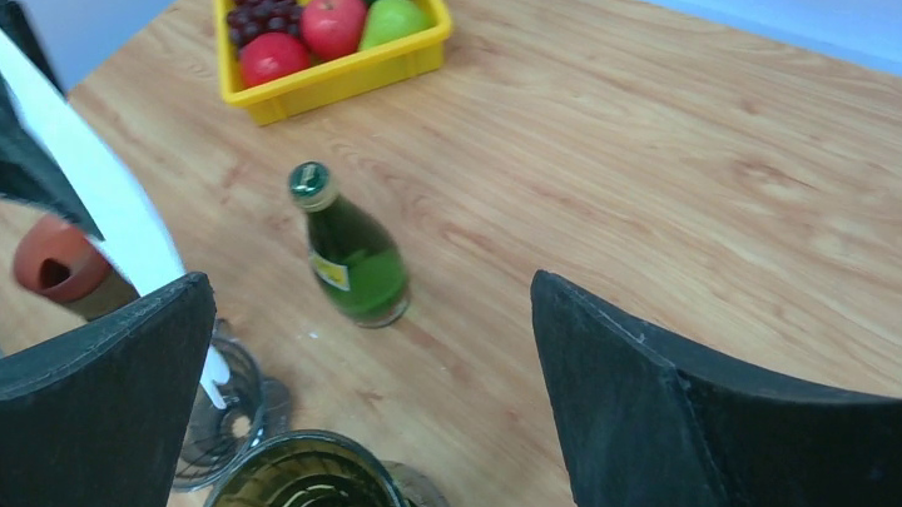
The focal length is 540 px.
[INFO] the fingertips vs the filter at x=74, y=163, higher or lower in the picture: Lower
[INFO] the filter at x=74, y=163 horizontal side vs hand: Left
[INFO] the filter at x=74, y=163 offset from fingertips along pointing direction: 43 mm
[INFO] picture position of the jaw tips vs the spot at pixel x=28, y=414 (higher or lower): Higher
